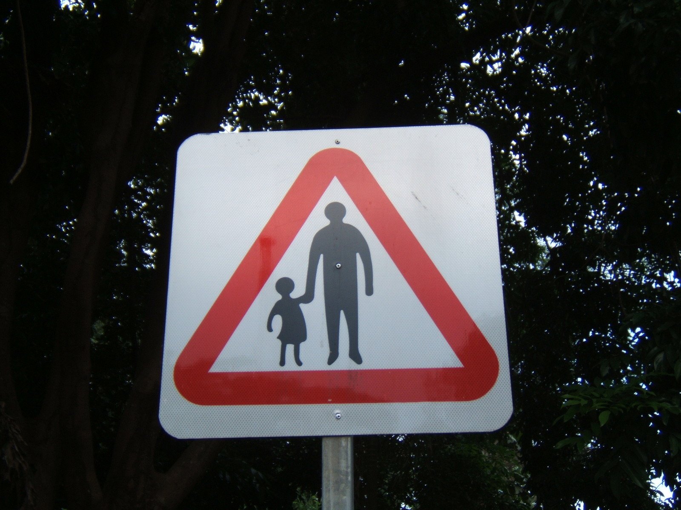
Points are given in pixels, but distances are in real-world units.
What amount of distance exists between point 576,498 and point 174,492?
360 centimetres

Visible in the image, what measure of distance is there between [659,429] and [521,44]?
386cm

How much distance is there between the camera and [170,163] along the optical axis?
13.4 ft

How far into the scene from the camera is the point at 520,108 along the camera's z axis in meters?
6.18

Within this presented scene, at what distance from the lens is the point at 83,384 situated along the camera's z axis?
130 inches

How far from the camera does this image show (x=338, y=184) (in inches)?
59.1

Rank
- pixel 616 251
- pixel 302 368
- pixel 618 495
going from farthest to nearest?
pixel 616 251 > pixel 618 495 > pixel 302 368

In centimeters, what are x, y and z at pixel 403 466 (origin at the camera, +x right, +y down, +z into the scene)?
(84, 285, 899)

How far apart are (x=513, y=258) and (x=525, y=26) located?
10.3 ft

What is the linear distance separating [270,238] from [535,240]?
6.19 m

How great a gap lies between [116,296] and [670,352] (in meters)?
5.17

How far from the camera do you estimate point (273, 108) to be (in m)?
6.52

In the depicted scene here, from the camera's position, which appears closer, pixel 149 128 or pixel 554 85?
pixel 149 128

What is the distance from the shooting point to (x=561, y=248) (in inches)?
235

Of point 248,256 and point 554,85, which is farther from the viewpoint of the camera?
point 554,85

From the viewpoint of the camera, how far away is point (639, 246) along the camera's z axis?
15.5 feet

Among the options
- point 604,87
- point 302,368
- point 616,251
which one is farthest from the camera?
point 616,251

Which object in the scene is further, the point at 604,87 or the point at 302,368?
the point at 604,87

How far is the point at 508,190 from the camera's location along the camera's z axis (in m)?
7.07

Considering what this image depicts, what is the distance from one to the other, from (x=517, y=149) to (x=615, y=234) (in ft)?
5.73

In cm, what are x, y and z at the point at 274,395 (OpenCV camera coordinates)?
(-13, 28, 135)

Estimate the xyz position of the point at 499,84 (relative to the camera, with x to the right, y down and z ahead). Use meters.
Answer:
(1.50, -1.61, 6.32)

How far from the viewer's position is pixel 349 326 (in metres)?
1.36
